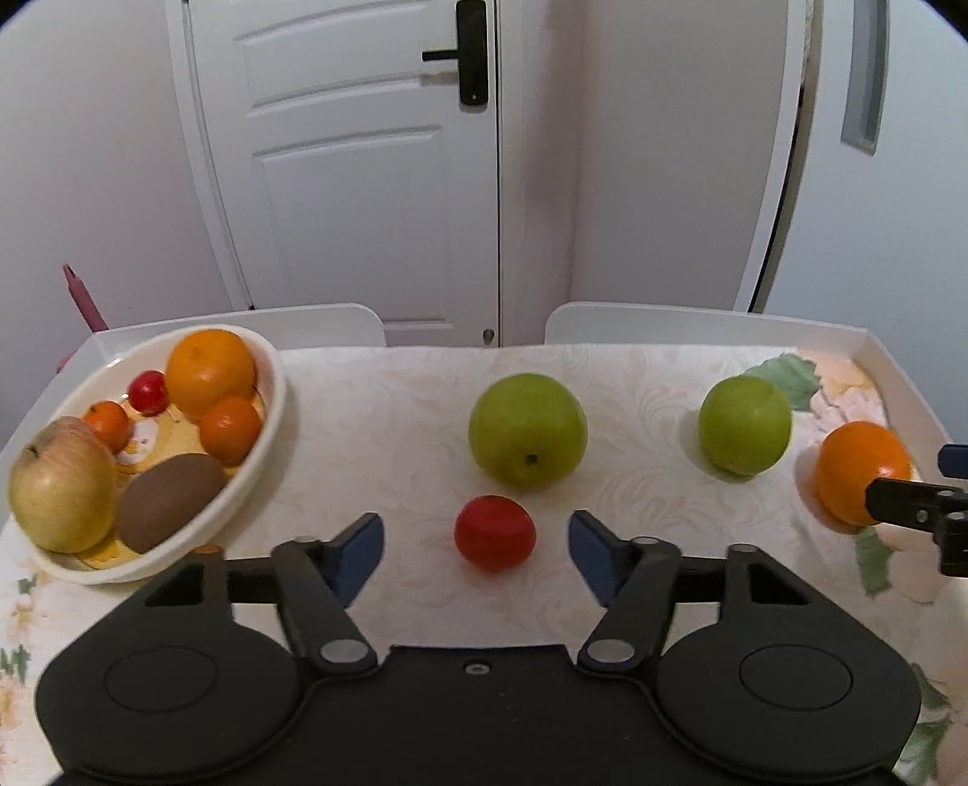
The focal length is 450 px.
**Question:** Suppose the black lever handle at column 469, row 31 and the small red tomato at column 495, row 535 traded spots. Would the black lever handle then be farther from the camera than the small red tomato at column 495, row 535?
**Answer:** no

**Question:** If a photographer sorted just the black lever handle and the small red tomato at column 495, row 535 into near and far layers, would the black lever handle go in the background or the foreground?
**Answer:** the background

